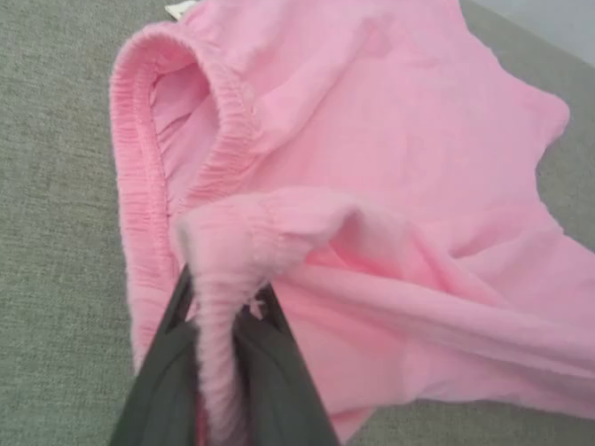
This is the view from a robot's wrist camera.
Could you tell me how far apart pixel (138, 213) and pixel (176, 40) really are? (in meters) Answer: Close to 0.068 meters.
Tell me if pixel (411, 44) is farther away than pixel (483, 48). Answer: no
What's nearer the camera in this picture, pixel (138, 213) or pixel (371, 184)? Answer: Pixel (138, 213), by the look of it.
